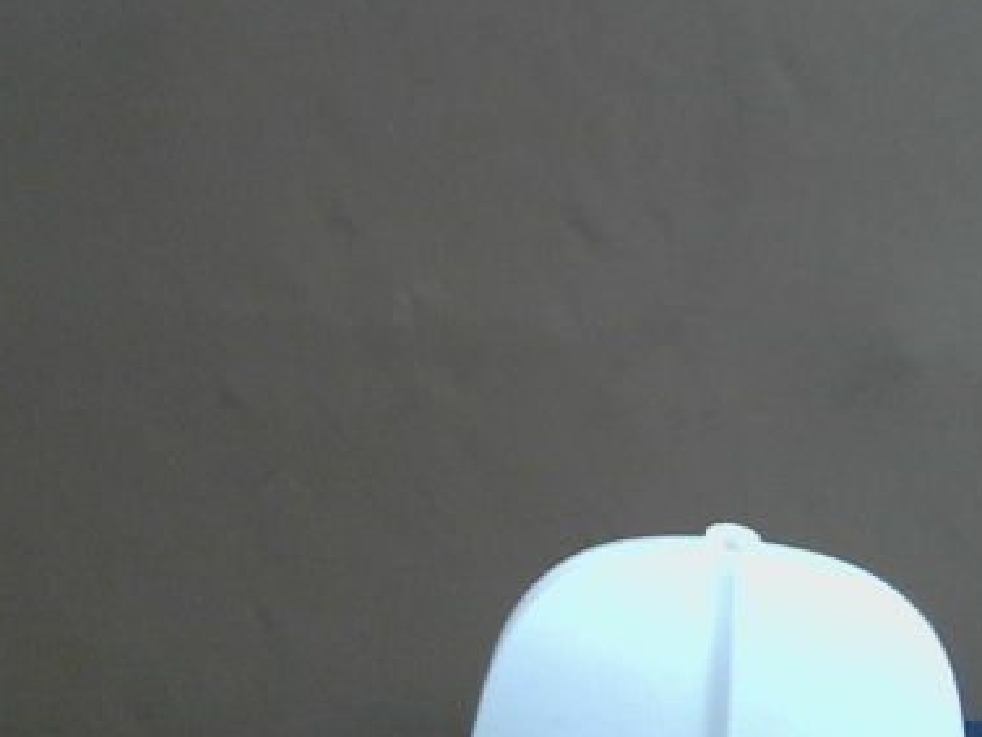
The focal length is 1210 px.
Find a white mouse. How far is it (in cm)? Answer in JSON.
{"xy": [720, 707], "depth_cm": 13.1}
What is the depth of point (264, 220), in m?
0.208
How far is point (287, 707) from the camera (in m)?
0.211
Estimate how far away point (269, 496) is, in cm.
21.0
